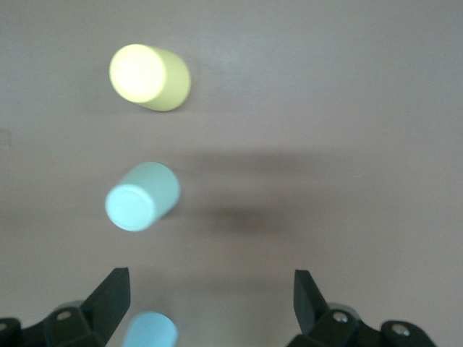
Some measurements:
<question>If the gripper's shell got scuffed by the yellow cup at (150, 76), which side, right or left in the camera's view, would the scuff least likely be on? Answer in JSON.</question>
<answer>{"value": "right"}</answer>
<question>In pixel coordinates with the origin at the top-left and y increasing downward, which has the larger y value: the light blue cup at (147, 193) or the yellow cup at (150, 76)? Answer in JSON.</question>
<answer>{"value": "the light blue cup"}</answer>
